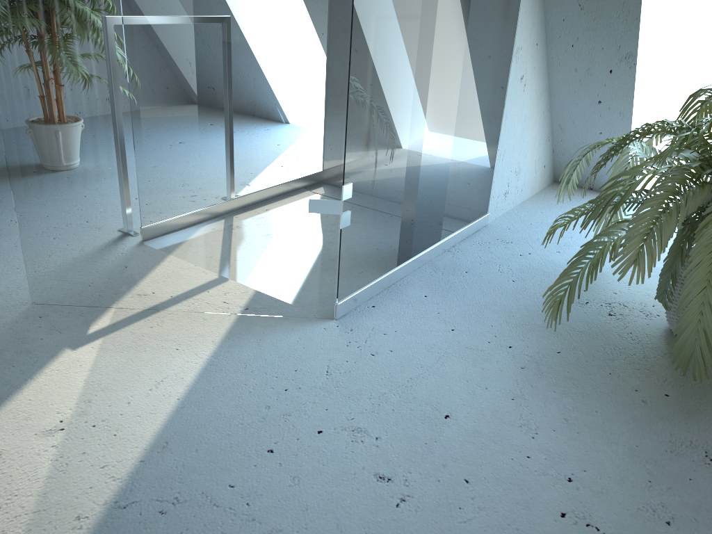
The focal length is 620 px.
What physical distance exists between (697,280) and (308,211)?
1.11m

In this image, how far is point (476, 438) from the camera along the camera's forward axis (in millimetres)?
1559

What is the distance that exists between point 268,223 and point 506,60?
138 centimetres

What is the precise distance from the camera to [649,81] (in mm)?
3161

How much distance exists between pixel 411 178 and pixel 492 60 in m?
0.69

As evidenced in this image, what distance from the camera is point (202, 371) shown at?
1751mm

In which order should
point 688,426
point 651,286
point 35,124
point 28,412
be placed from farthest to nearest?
point 651,286 → point 35,124 → point 688,426 → point 28,412

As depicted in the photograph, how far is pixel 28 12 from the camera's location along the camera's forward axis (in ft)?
5.47

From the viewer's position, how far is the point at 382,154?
6.60 ft

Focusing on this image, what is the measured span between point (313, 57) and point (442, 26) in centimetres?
61

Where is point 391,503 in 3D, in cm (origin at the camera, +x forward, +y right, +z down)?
(135, 8, 52)

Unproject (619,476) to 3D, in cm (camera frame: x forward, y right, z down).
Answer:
(147, 63, 50)

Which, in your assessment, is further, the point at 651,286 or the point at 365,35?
the point at 651,286

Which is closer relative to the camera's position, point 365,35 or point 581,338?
point 365,35

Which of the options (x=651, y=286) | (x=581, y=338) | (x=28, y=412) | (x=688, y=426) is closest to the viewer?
(x=28, y=412)

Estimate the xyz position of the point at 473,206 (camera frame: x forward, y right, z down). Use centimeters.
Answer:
(279, 53, -27)

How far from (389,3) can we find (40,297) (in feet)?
4.75

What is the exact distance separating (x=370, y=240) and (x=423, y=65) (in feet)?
2.00

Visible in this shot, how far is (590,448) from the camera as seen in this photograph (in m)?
1.55

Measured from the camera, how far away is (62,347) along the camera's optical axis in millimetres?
1821

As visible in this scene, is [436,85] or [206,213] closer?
[206,213]

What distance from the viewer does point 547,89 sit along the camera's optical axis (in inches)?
125

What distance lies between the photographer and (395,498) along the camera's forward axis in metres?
1.36
